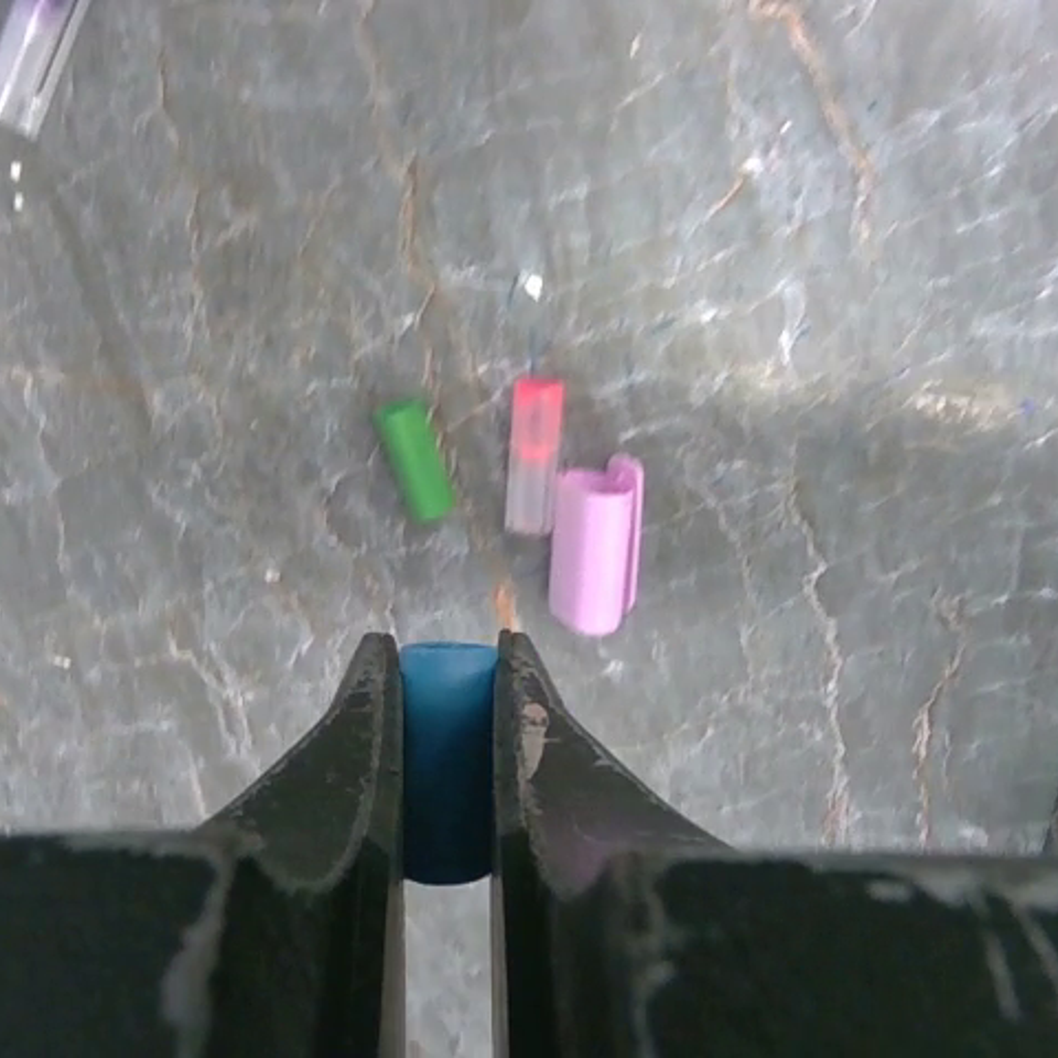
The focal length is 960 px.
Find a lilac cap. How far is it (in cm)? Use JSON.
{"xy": [594, 545], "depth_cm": 23.9}
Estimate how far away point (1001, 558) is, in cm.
25.3
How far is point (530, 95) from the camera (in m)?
0.22
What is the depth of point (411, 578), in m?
0.27
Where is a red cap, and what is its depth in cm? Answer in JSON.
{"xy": [534, 452], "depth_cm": 24.4}
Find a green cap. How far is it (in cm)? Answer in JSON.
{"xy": [415, 461], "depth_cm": 24.7}
